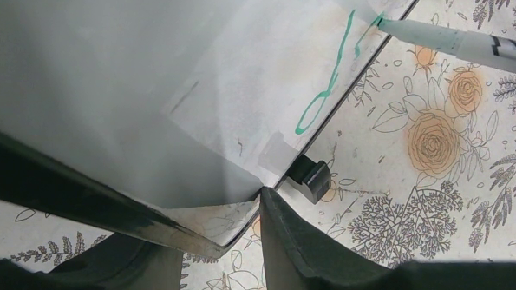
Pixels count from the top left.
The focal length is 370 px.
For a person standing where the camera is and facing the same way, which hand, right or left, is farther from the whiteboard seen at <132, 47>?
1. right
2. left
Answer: 1.
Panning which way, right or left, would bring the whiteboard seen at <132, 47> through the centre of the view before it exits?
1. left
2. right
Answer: 1.
